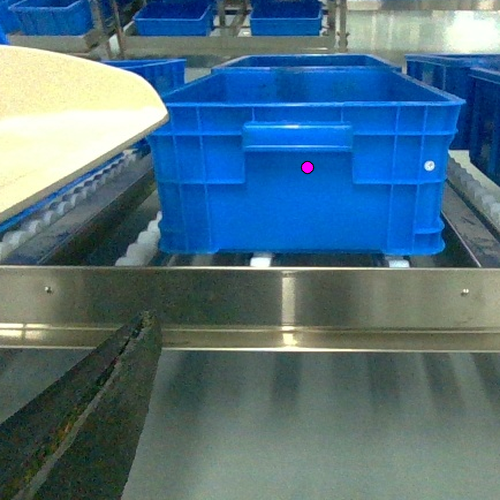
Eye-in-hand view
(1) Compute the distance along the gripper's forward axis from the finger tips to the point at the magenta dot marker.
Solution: 364 millimetres.
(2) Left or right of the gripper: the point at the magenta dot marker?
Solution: Left.
